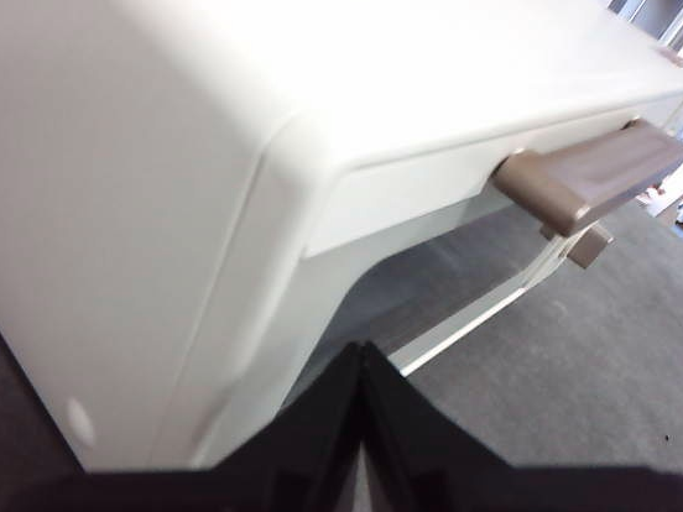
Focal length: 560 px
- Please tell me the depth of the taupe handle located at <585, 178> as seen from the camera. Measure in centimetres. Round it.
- Approx. 17 cm
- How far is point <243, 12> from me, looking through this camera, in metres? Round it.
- Approx. 0.13 m
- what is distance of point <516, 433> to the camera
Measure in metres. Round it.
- Approx. 0.35 m
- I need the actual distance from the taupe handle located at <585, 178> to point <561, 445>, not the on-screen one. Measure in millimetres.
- Approx. 245 mm
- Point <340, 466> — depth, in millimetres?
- Approx. 97 mm
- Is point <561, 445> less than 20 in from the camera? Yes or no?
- Yes
